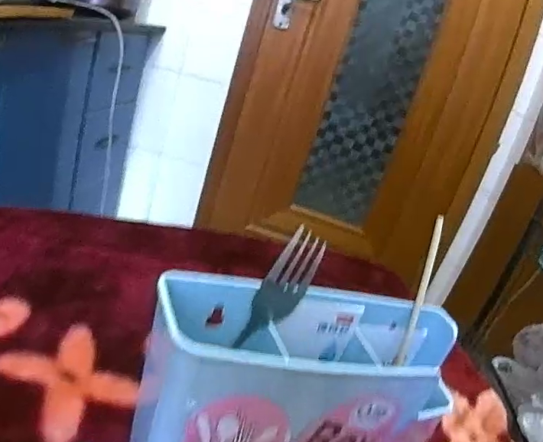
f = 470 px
Input: How far back from the lens is the point at (247,44)?
1: 4.5 metres
2: 2.1 metres
3: 1.4 metres
4: 3.0 metres
Output: 3
Input: Where along the depth axis is the point at (264,178), counting from the camera?
1: 1.5 metres
2: 3.3 metres
3: 1.0 metres
4: 2.2 metres
Output: 1
Input: camera to the point at (201,91) distance pls
1: 0.7 metres
2: 1.5 metres
Output: 2
Input: Would the point at (408,172) be more than 3 metres from the camera in this shot?
1: Yes
2: No
Output: 2
Input: The point at (73,51) to the point at (69,8), how far?
1: 0.3 metres
2: 0.2 metres
Output: 2
